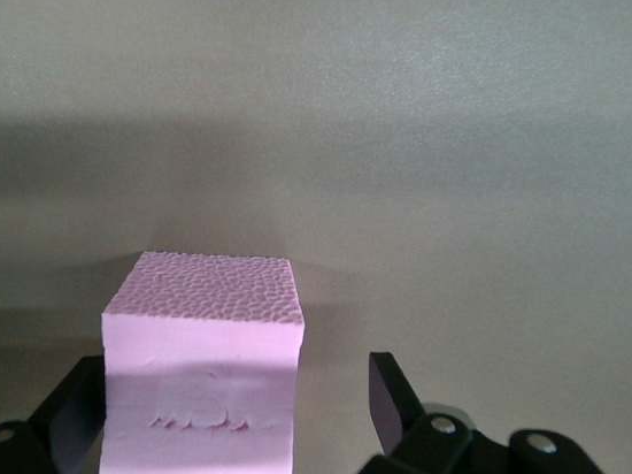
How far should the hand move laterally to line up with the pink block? 0.8 cm left.
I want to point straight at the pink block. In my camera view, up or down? Up.
